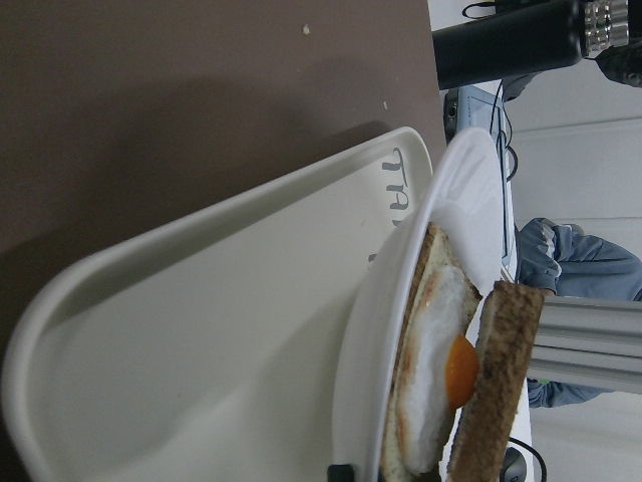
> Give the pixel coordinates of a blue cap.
Not visible.
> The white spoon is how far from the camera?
Not in frame.
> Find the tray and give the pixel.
column 201, row 351
